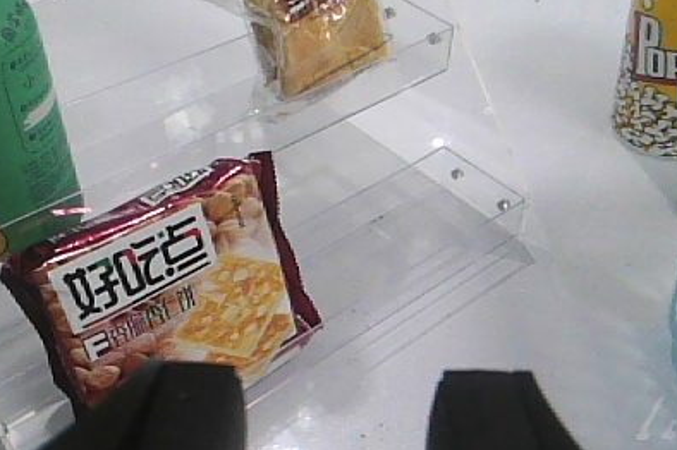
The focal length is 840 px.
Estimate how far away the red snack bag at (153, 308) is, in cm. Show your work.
Real size ≈ 13.6 cm
Edge pixels: (50, 358), (289, 244)
Size in pixels = √((289 − 50)² + (358 − 244)²) = 265 px
Depth = focal length × real size ÷ size in pixels = 840 × 13.6 ÷ 265 = 43.1 cm
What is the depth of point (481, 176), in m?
0.63
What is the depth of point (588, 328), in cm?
51.8
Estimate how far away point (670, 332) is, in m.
0.50
